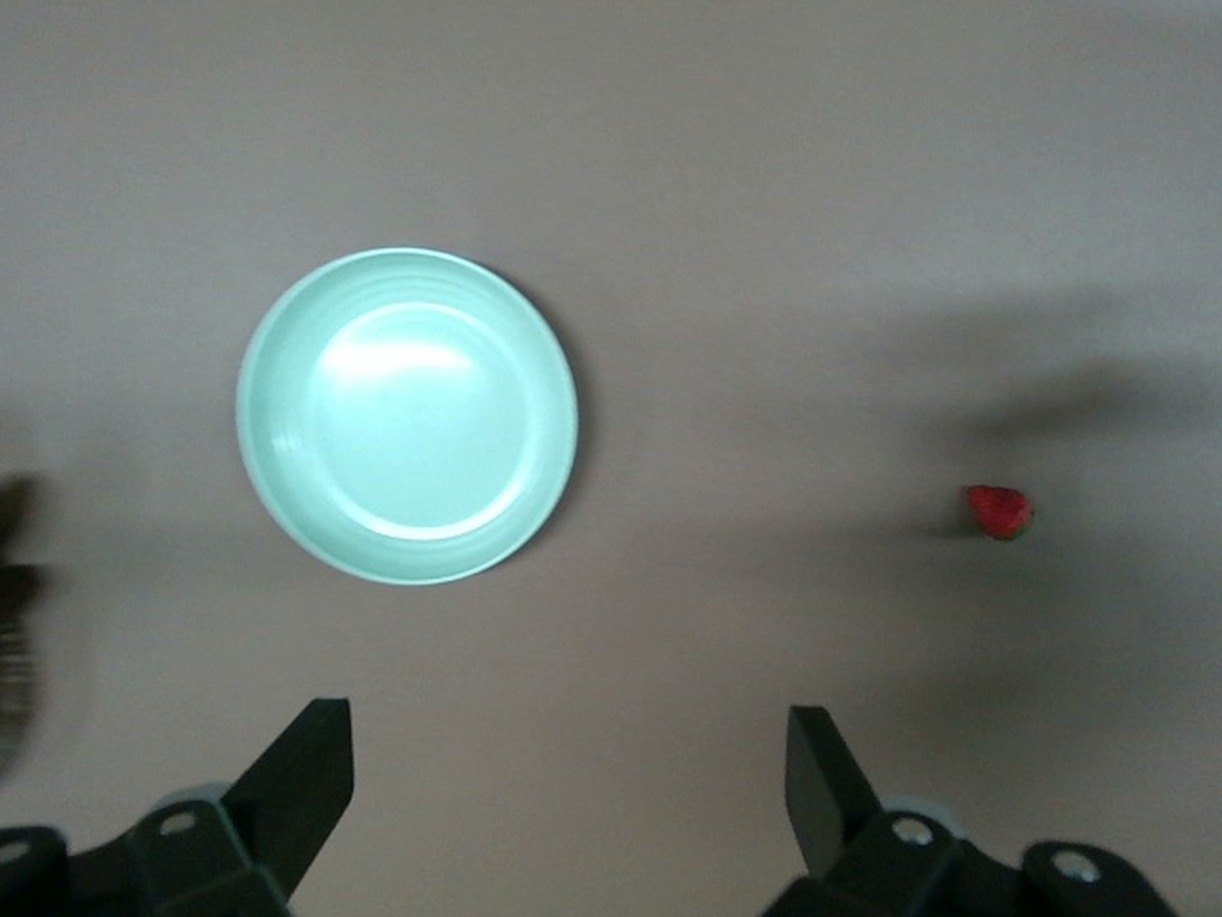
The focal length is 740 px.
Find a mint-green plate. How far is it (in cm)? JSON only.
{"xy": [409, 400], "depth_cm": 45.1}
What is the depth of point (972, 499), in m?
0.459
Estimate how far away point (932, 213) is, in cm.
43.8
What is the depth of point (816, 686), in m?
0.482
